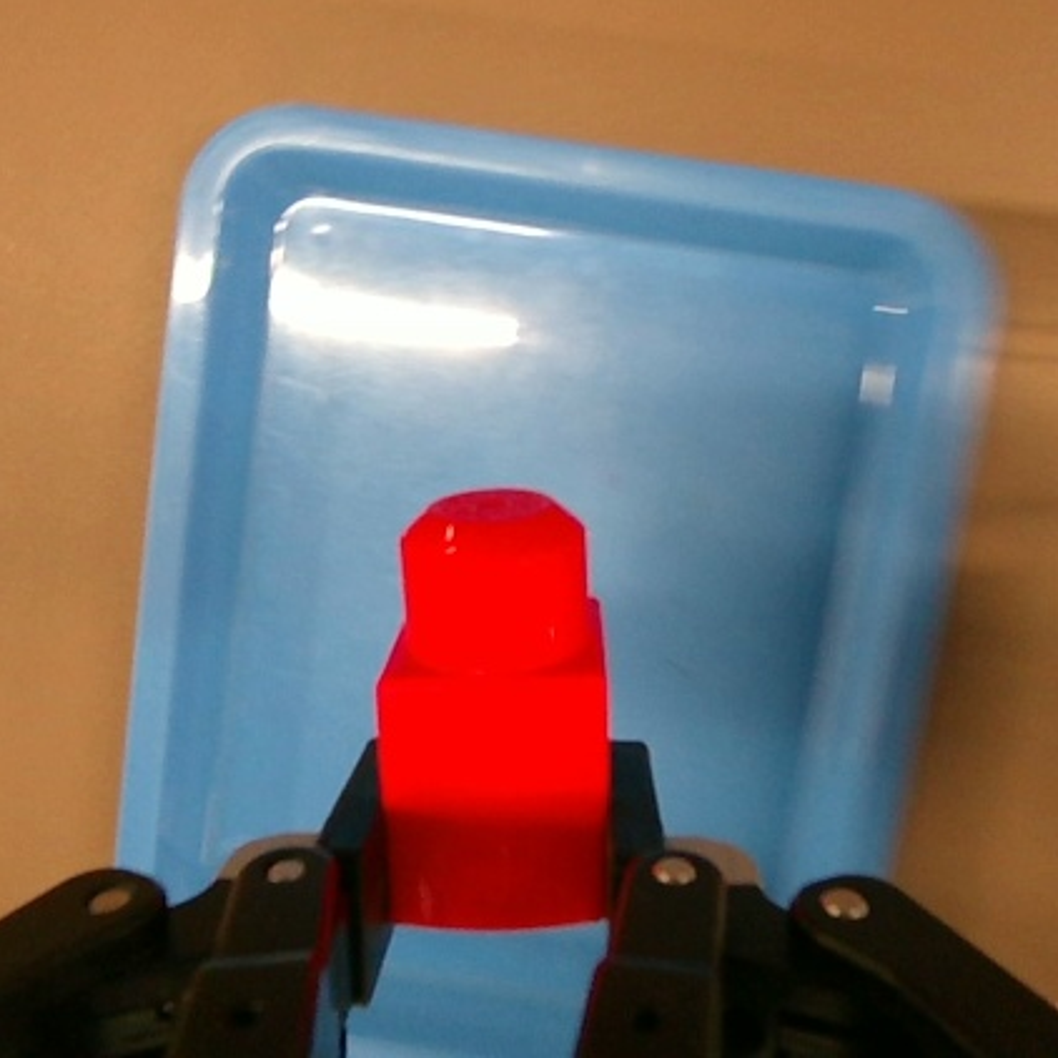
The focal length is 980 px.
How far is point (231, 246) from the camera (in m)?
0.325
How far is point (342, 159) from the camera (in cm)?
31.8
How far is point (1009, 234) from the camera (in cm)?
33.0
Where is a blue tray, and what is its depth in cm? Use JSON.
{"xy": [725, 357], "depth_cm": 33.9}
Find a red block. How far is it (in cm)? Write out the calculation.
Pixel: (492, 688)
Edge pixels: (493, 490), (493, 928)
Span in pixels = 928 − 490 = 438 px
Actual span ≈ 6.1 cm
Depth = focal length × actual span ÷ span in pixels = 980 × 6.1 ÷ 438 = 13.6 cm
